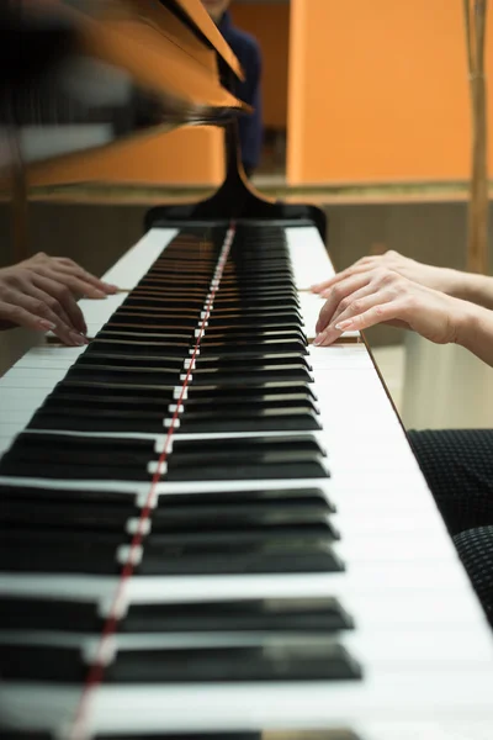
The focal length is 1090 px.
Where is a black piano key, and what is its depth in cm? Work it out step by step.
Location: (236, 664)
Endpoints: (107, 669), (354, 661)
Size in pixels = sqrt((354 - 107)^2 + (669 - 661)^2) = 247 px
Physical size: about 9.2 cm
Distance = focal length * physical size / size in pixels = 1090 * 9.2 / 247 = 40.6 cm
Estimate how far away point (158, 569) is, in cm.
43.6
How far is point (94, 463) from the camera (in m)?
0.484
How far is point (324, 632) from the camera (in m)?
0.416
